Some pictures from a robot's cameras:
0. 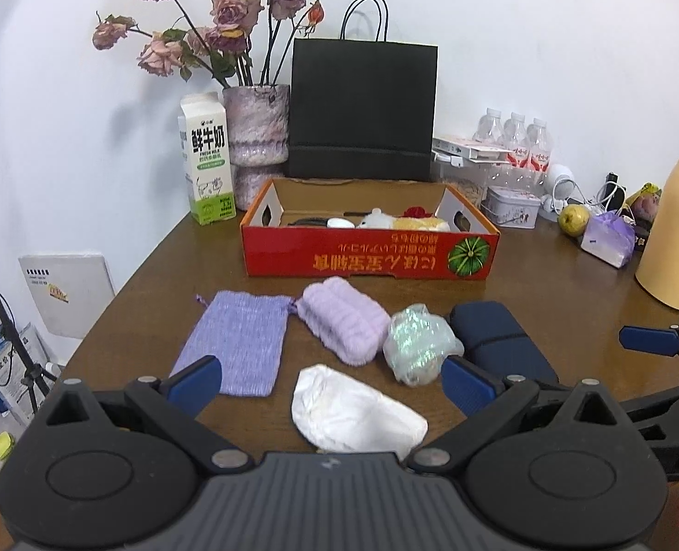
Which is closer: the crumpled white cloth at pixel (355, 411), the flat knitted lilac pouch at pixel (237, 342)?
the crumpled white cloth

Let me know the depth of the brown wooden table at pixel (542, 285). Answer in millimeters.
437 millimeters

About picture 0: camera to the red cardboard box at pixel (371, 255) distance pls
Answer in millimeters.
414 millimeters

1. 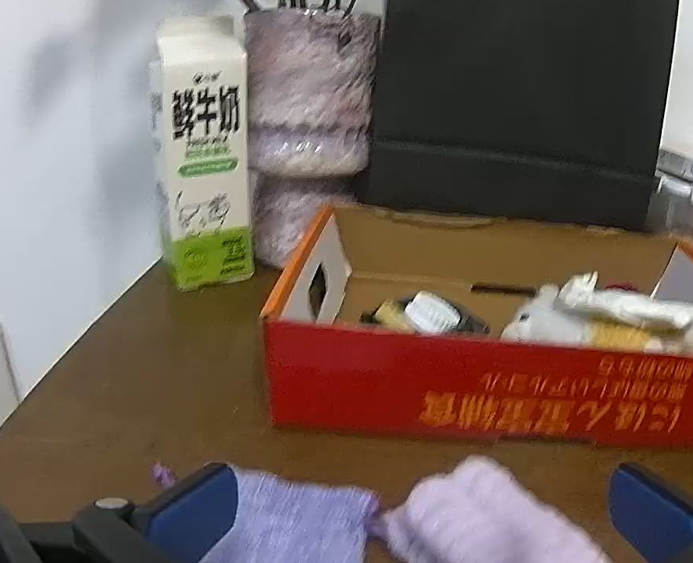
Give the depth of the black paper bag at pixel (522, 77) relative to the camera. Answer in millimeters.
453 millimeters

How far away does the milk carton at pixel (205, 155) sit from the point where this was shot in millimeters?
465 millimeters

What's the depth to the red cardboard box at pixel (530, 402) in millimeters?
298 millimeters

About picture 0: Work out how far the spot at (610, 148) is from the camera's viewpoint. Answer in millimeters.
644 millimeters

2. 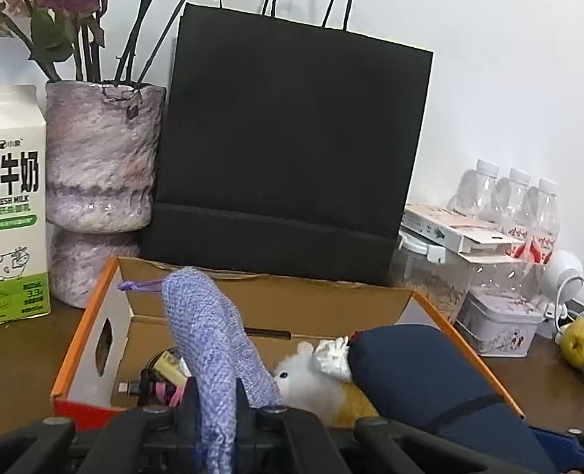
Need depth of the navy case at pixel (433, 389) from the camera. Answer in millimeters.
197 millimeters

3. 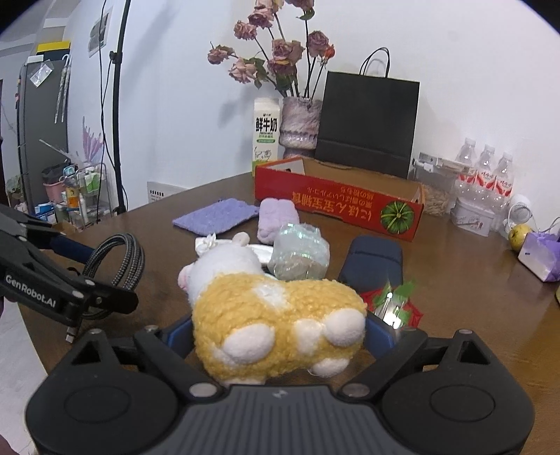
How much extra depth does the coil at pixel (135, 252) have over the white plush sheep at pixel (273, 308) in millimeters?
75 millimeters

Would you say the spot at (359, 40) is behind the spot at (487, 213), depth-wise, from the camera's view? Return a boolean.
true

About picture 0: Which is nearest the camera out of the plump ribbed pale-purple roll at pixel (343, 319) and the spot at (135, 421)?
the spot at (135, 421)

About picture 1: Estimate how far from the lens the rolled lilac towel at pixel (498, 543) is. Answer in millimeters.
194 millimeters

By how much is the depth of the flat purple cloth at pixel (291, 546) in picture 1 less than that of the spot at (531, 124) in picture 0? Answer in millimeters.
394 millimeters

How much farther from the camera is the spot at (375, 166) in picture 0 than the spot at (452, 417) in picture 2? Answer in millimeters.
403 millimeters

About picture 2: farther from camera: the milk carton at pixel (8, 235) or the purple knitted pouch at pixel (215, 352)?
the milk carton

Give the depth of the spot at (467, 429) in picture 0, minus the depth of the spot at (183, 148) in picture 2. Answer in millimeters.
-350 millimeters

